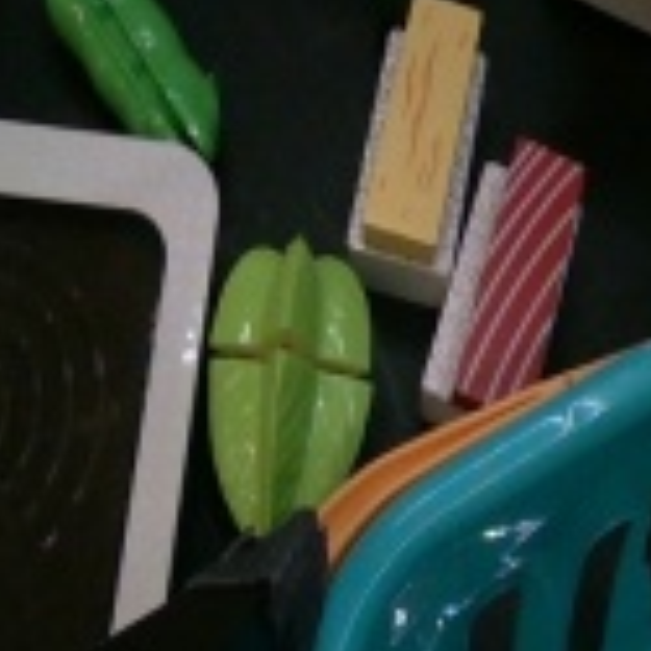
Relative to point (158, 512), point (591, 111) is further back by 0.072 m.
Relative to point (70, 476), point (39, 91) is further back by 0.077 m.
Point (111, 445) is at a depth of 0.301 m.
